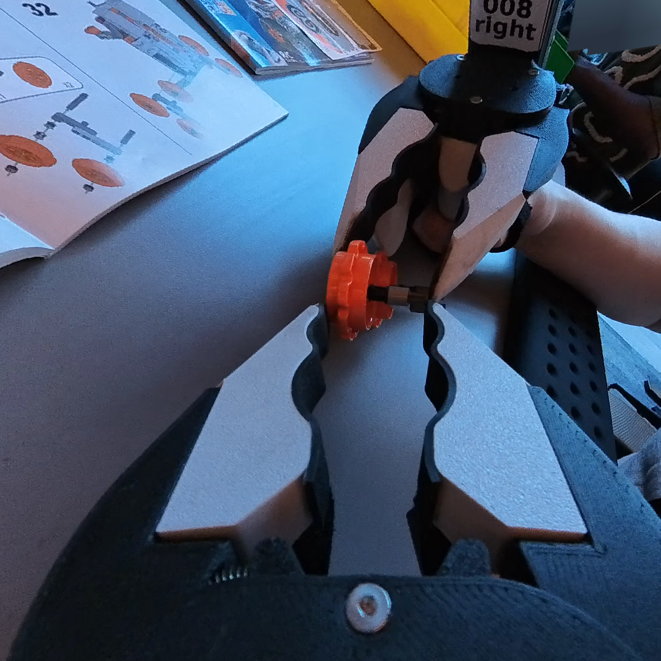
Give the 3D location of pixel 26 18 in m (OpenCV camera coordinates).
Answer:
(-0.133, -0.139, 0.196)

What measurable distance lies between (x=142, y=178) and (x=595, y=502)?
196 mm

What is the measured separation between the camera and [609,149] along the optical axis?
90.8 cm

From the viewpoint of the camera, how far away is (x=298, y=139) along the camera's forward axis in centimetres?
26.2

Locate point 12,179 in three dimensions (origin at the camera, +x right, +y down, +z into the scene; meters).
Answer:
(-0.109, -0.052, 0.152)

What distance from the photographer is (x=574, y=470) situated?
66 mm

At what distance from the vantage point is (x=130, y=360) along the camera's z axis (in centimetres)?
14.3

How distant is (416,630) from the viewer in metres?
0.046

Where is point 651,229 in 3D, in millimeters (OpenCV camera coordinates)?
(295, -92, 314)

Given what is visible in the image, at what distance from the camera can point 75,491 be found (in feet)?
0.389

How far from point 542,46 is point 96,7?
0.775ft

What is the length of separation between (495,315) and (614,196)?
0.974m

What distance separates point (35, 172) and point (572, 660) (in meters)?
0.201

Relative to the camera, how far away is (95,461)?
12.4 cm

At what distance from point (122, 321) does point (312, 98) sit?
0.236 m

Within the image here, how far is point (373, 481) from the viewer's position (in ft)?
0.533

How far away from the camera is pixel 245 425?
8.6 cm
